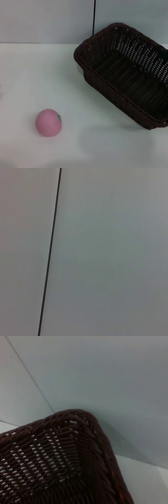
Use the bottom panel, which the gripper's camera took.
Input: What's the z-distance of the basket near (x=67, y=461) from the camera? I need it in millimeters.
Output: 367 millimeters
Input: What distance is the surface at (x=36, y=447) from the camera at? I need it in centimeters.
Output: 34.3 centimeters
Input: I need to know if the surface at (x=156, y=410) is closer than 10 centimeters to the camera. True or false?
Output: False
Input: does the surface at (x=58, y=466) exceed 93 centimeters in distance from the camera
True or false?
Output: False
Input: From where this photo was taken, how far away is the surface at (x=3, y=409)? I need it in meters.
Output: 0.451 meters
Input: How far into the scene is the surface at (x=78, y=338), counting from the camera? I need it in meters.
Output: 0.230 meters
